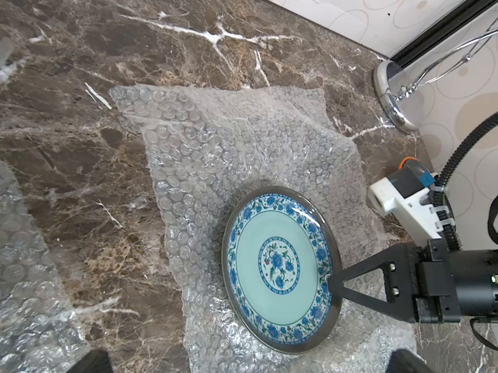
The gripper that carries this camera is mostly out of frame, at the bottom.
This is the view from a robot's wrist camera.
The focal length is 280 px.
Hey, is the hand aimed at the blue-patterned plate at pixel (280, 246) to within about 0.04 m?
No.
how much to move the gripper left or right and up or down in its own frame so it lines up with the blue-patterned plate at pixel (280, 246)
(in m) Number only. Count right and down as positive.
0.034, 0.078
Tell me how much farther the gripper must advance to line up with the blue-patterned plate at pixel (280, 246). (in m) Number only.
0.181
